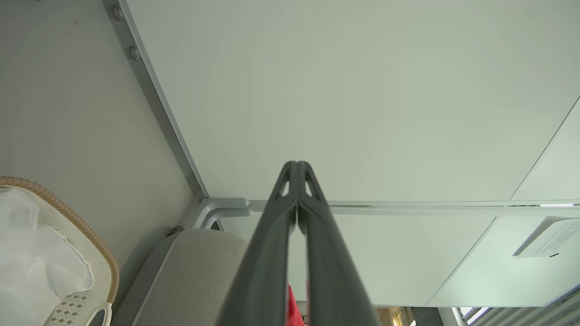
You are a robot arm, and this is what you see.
Next: the basket located at x=68, y=213 or the spot at pixel x=445, y=286, which is closer to the camera?
the basket located at x=68, y=213
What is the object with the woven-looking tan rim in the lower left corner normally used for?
It is normally used for holding or carrying loose items such as laundry.
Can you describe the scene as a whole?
A dark grey gripper points up the middle of the view towards large pale panels divided by metal-coloured strips. A light basket with translucent white material inside sits at the lower left, next to a grey rounded surface. A bit of something red shows behind the gripper near the bottom.
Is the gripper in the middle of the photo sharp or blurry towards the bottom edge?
Blurry towards the bottom edge
